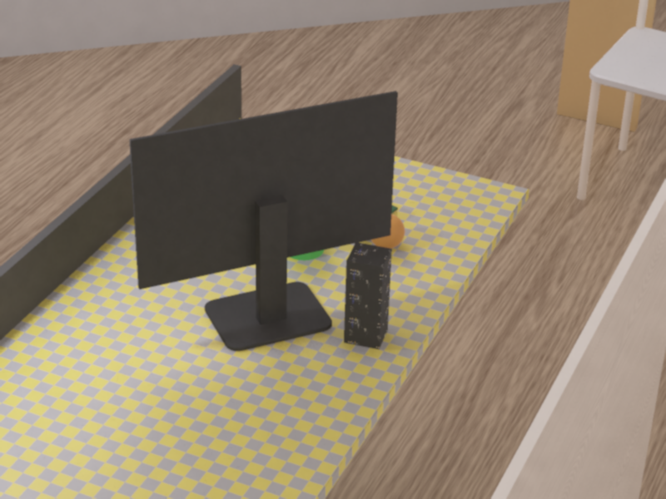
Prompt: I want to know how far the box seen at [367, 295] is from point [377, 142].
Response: 0.29 m

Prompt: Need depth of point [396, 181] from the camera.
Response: 3.46 m

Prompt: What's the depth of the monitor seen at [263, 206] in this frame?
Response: 2.83 m

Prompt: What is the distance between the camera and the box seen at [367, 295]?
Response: 2.87 m

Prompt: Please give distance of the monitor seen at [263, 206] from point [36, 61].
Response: 3.17 m

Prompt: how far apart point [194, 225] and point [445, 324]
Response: 1.74 m

